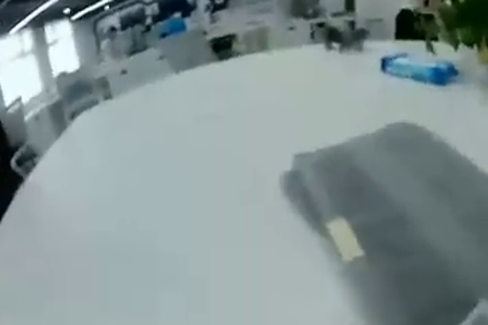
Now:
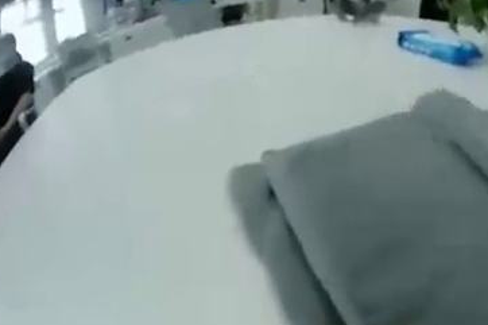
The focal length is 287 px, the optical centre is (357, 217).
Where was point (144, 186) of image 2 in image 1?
[177, 202]
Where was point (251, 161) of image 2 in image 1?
[266, 178]
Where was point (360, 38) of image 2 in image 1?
[347, 66]
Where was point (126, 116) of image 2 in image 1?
[145, 146]
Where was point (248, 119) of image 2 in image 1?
[259, 145]
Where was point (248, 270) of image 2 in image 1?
[273, 254]
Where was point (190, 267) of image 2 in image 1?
[227, 256]
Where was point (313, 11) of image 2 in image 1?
[301, 40]
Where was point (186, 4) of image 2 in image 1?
[179, 37]
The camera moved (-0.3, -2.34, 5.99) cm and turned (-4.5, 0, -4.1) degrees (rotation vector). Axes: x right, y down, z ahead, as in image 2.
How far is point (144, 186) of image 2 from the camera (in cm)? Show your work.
Match in image 1: (177, 202)
Lens distortion: too large to triangulate
Depth by eye ≈ 19.8 cm
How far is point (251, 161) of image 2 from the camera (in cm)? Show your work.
Match in image 1: (266, 178)
Lens distortion: too large to triangulate
Depth by eye ≈ 22.6 cm
